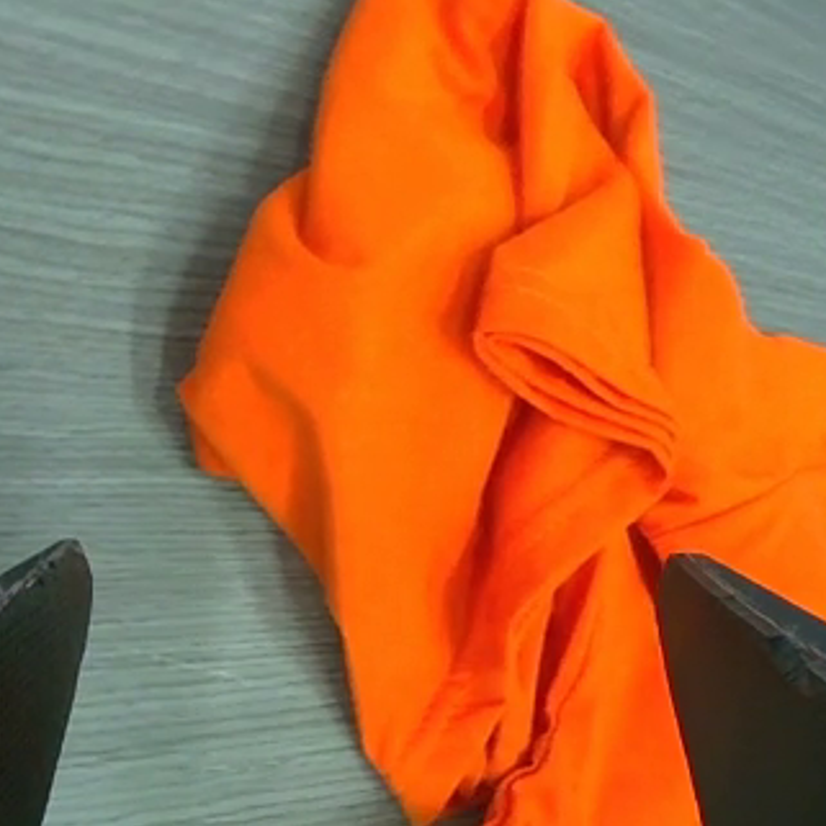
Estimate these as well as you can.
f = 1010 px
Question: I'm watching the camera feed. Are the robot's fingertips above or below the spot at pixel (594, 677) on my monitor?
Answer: above

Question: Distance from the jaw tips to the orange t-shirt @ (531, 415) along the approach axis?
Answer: 9.2 cm

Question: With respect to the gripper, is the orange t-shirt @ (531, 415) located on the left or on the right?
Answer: right

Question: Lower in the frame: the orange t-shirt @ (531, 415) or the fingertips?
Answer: the fingertips

